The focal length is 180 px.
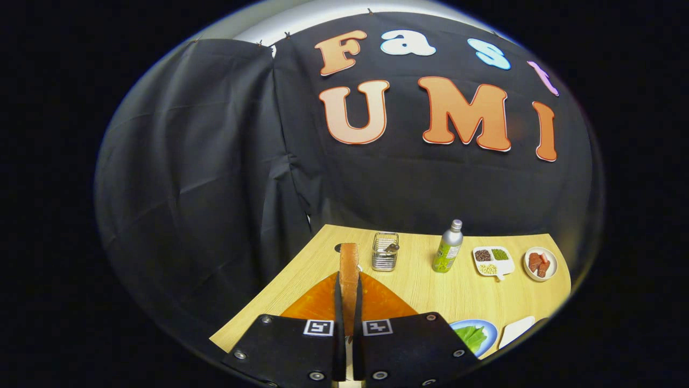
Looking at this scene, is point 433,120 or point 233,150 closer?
point 433,120

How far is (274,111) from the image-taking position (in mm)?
743

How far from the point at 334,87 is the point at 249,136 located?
47.3cm

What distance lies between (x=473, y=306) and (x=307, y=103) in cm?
116.2

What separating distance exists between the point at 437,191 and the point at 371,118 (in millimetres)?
443

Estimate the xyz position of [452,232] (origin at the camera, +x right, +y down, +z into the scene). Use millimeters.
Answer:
(273, 96, 406)

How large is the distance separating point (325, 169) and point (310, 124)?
28.8 cm

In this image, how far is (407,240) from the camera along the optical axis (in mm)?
646

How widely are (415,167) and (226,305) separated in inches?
45.16

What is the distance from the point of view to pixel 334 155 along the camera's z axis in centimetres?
84.3

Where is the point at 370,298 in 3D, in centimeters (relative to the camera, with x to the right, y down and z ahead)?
(1.4, 7.2, 9.8)

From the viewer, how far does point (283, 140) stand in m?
0.827

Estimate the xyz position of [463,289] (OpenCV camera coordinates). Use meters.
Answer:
(0.328, 0.293, 0.367)

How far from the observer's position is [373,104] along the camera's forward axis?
2.056 feet

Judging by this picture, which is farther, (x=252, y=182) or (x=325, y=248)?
(x=252, y=182)

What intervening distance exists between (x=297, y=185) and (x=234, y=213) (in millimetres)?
389

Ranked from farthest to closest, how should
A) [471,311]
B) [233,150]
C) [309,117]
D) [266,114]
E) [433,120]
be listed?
[309,117]
[266,114]
[233,150]
[433,120]
[471,311]

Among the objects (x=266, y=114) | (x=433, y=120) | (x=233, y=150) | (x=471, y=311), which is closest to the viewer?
(x=471, y=311)

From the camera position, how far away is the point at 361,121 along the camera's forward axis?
691 millimetres

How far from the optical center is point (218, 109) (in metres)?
0.490

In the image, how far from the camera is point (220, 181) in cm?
57.4

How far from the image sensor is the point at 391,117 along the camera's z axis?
622mm
